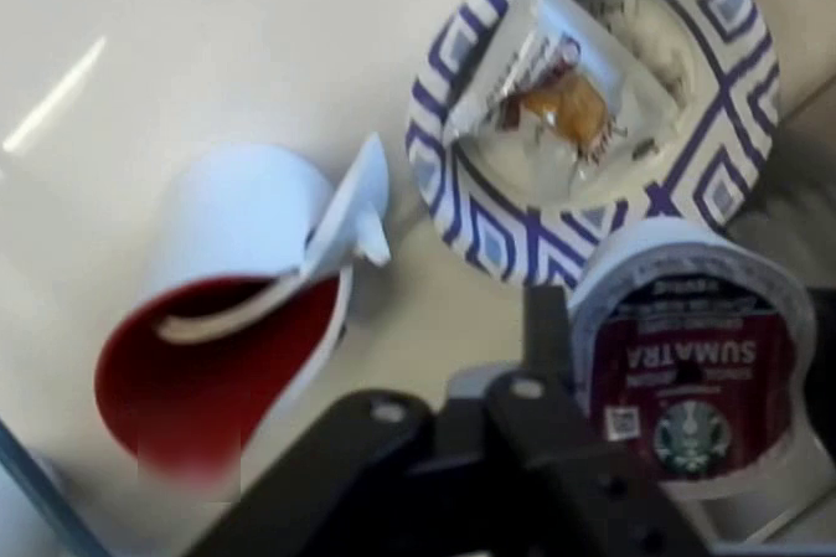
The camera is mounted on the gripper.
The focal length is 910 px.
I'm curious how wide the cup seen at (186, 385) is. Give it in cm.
7.5 centimetres.

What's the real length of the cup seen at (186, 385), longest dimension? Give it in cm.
12.6 centimetres.

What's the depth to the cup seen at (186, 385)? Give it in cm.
33.8 centimetres.

